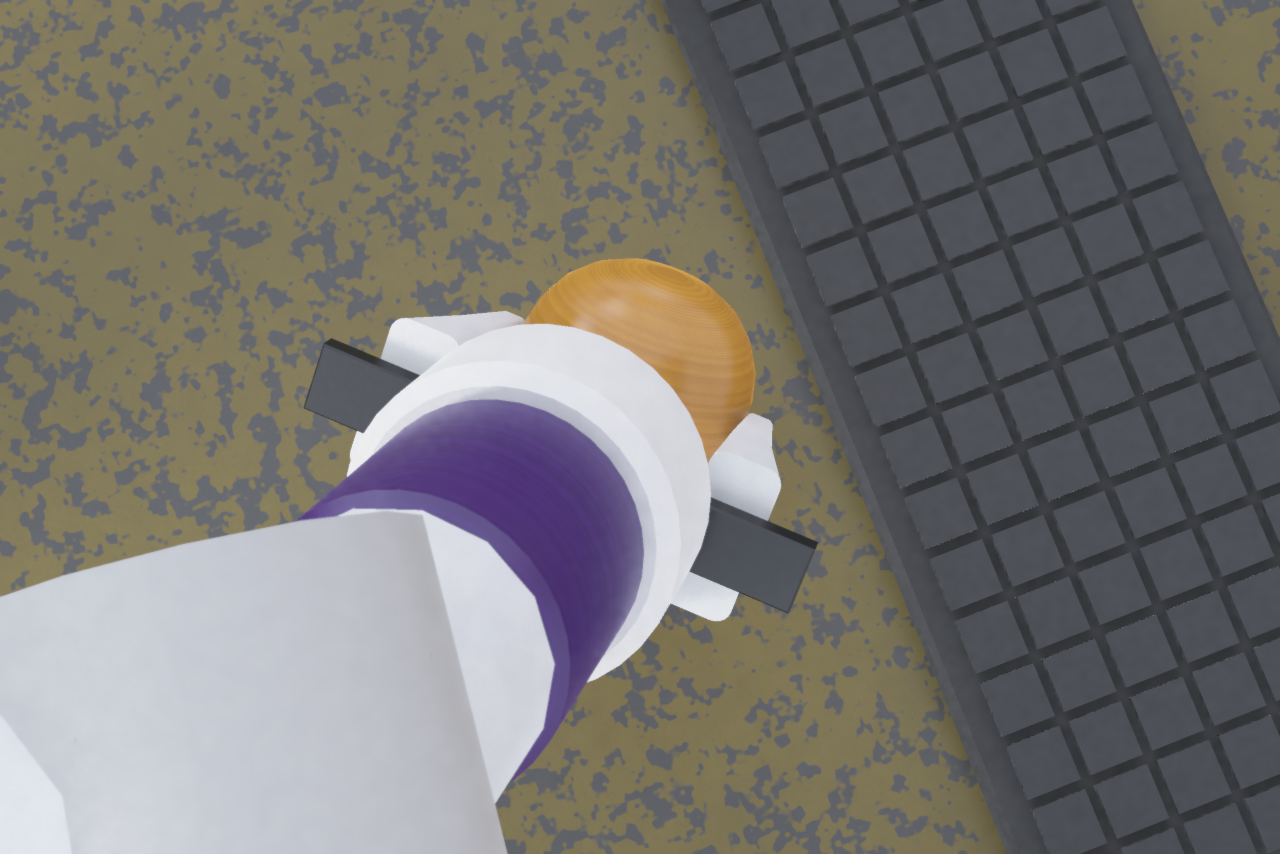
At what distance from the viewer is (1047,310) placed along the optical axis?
63.0 cm

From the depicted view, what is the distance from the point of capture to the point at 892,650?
0.633 meters

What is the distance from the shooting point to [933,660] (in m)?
0.621

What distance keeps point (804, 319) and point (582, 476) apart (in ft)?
0.762

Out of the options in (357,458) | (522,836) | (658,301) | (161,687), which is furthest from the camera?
(522,836)

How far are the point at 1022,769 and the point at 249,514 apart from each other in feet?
0.774

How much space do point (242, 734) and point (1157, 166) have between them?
42.4 centimetres

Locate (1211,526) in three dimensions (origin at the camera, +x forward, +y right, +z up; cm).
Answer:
(62.1, 16.4, -2.9)

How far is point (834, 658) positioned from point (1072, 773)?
0.075 metres

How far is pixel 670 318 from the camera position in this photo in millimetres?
519

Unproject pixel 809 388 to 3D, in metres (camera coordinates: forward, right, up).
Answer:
(0.644, 0.050, 0.011)

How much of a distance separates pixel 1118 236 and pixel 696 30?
13.8 centimetres

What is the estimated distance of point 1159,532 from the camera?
624 mm

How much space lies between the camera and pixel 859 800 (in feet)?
2.059

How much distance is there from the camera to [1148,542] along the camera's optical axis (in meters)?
0.624

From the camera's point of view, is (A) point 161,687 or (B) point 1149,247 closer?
(A) point 161,687

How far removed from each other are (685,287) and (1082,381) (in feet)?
0.503

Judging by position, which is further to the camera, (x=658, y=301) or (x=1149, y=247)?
(x=1149, y=247)

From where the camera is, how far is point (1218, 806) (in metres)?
0.613

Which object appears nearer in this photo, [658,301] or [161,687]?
[161,687]

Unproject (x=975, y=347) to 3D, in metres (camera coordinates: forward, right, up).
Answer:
(0.632, 0.098, 0.023)

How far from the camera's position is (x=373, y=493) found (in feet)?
1.230

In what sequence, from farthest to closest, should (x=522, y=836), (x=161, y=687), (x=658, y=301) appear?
1. (x=522, y=836)
2. (x=658, y=301)
3. (x=161, y=687)
